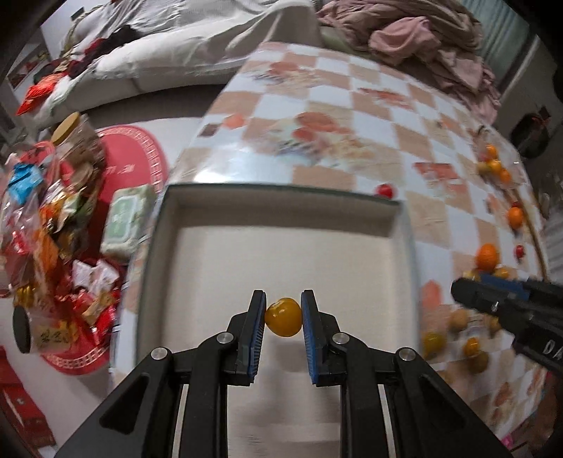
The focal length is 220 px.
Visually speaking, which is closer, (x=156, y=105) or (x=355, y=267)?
(x=355, y=267)

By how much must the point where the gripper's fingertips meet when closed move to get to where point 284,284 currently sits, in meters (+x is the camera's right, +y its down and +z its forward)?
(0.001, 0.000, 0.041)

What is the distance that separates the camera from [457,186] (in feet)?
0.76

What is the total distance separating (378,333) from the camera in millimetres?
161

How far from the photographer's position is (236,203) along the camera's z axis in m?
0.19

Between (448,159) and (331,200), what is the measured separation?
0.25 metres

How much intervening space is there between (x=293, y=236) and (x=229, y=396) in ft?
0.47

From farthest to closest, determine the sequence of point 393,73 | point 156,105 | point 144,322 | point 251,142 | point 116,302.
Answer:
point 156,105
point 393,73
point 116,302
point 251,142
point 144,322

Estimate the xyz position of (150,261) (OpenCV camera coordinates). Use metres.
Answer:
(-0.100, 0.015, 0.140)

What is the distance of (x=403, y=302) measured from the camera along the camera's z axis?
0.16 meters

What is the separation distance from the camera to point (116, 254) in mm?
307

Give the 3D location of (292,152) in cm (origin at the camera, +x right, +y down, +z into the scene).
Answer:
(1.0, -9.6, 22.4)

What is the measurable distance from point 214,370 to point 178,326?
0.376ft

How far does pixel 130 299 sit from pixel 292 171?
0.670 ft

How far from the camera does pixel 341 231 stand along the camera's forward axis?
0.629ft

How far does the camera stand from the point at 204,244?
0.587ft

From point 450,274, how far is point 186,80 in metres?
1.25

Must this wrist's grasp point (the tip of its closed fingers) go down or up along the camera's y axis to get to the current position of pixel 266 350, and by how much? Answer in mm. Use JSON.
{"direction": "down", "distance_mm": 49}

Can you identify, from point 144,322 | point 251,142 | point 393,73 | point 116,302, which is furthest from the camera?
point 393,73

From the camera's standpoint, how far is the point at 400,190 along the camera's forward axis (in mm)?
217

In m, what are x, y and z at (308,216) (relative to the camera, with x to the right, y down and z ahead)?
(0.022, -0.021, 0.194)

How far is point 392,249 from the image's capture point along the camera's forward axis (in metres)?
0.19

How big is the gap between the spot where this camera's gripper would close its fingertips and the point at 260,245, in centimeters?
6.3

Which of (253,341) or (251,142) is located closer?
(253,341)

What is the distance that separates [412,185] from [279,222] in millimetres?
168

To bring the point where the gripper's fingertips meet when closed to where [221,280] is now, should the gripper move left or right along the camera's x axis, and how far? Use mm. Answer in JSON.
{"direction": "left", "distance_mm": 50}
